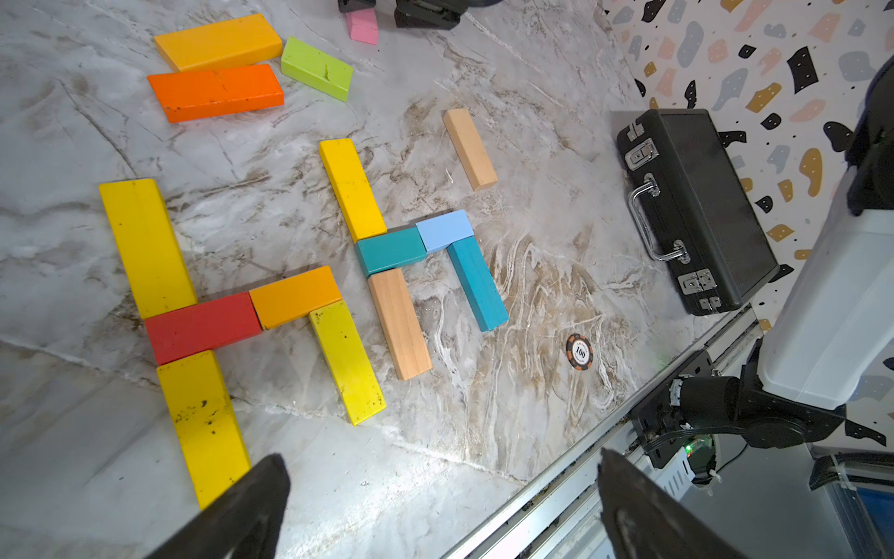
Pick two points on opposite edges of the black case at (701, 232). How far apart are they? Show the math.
Real span ~ 29.1 cm
Endpoints: (645, 113), (737, 308)
Span in pixels = sqrt((737 - 645)**2 + (308 - 113)**2) = 216 px
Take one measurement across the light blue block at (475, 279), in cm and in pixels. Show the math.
Real span ~ 9.0 cm
Endpoints: (459, 240), (496, 327)
Span in pixels = sqrt((496 - 459)**2 + (327 - 240)**2) = 95 px
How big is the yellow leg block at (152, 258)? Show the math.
Real span ~ 9.0 cm
Endpoints: (127, 180), (169, 311)
Span in pixels = sqrt((169 - 127)**2 + (311 - 180)**2) = 138 px
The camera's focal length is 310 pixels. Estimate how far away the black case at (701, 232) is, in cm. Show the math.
Depth = focal length * real span / span in pixels = 310 * 29.1 / 216 = 41.8 cm
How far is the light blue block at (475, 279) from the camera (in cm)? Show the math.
Depth = focal length * real span / span in pixels = 310 * 9.0 / 95 = 29.4 cm
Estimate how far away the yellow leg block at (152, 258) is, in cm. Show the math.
Depth = focal length * real span / span in pixels = 310 * 9.0 / 138 = 20.2 cm
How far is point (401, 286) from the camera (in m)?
0.281
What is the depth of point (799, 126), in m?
0.486
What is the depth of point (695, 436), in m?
0.421
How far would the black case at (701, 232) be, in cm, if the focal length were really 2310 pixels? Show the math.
Depth = focal length * real span / span in pixels = 2310 * 29.1 / 216 = 311.2 cm
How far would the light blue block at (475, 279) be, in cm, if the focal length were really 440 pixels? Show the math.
Depth = focal length * real span / span in pixels = 440 * 9.0 / 95 = 41.7 cm
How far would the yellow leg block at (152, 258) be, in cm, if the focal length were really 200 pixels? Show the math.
Depth = focal length * real span / span in pixels = 200 * 9.0 / 138 = 13.0 cm
